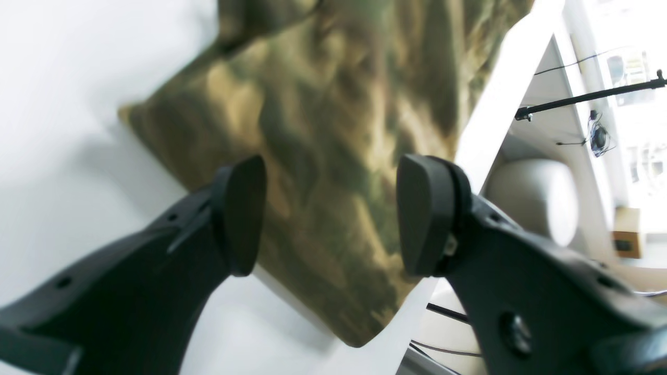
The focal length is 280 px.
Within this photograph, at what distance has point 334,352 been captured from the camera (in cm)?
20.3

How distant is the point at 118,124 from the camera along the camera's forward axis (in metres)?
0.124

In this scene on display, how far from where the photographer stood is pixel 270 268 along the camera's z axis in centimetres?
17.0

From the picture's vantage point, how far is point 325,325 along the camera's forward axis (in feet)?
0.644

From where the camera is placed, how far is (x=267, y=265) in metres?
0.170

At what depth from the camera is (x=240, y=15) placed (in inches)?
5.86

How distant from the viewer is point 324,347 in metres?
0.197
